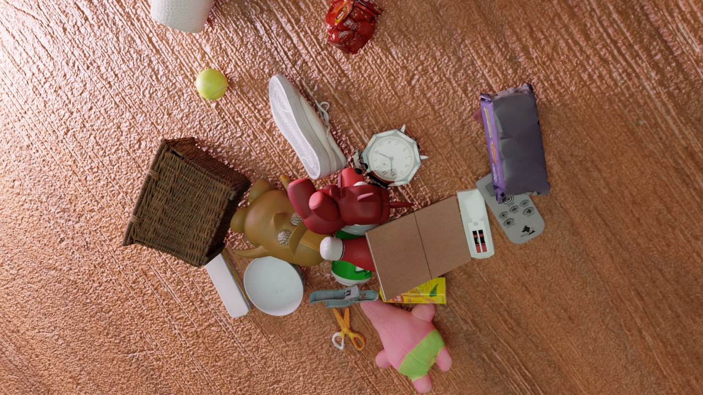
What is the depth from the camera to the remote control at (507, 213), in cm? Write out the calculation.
Edge pixels: (489, 173), (531, 239)
Actual size parallel to the image plane ~ 14.9 cm
Size in pixels = sqrt((531 - 489)**2 + (239 - 173)**2) = 78 px
Focal length ~ 500 px
Distance = focal length * actual size / size in pixels = 500 * 14.9 / 78 = 95.5 cm
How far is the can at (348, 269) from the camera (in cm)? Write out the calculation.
Edge pixels: (354, 225), (350, 286)
Actual size parallel to the image plane ~ 12.9 cm
Size in pixels = sqrt((354 - 350)**2 + (286 - 225)**2) = 61 px
Distance = focal length * actual size / size in pixels = 500 * 12.9 / 61 = 105.7 cm
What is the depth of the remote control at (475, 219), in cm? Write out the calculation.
Edge pixels: (469, 189), (483, 258)
Actual size parallel to the image plane ~ 14.0 cm
Size in pixels = sqrt((483 - 469)**2 + (258 - 189)**2) = 70 px
Distance = focal length * actual size / size in pixels = 500 * 14.0 / 70 = 100.0 cm
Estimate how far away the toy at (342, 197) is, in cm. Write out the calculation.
Edge pixels: (306, 227), (411, 203)
Actual size parallel to the image plane ~ 20.1 cm
Size in pixels = sqrt((411 - 306)**2 + (227 - 203)**2) = 108 px
Distance = focal length * actual size / size in pixels = 500 * 20.1 / 108 = 93.1 cm
